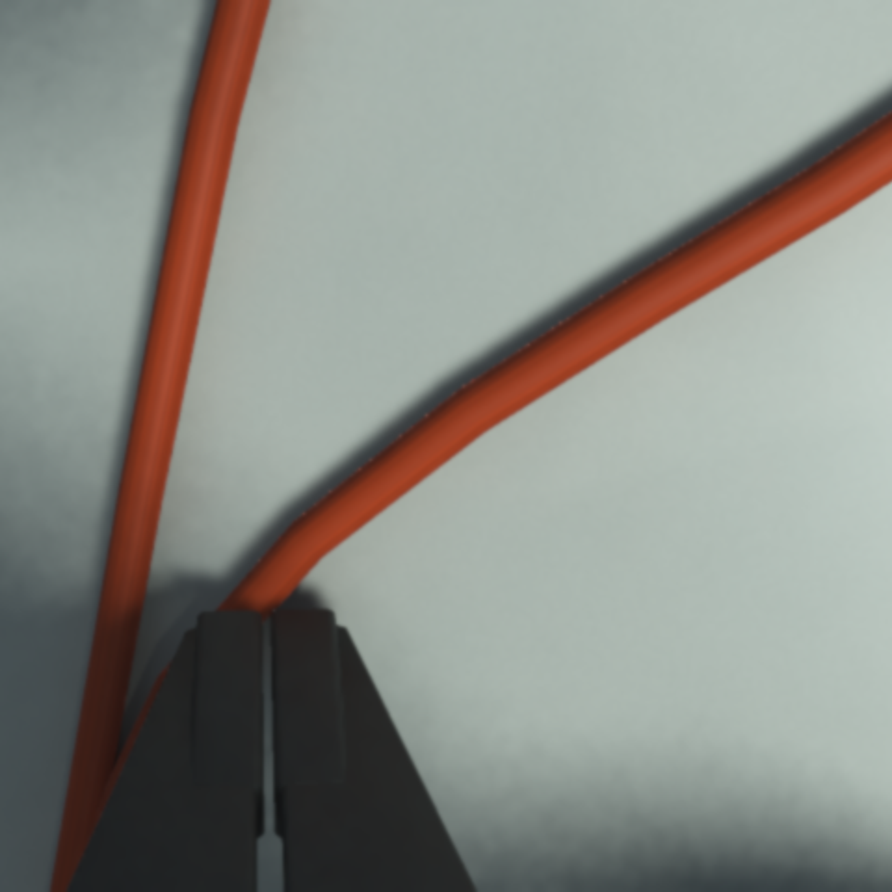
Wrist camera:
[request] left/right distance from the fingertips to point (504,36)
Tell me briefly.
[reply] Around 2.5 centimetres to the right.
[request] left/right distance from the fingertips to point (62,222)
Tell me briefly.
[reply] Around 2.2 centimetres to the left.
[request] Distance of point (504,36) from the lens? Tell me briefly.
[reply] Maybe 10.6 centimetres.
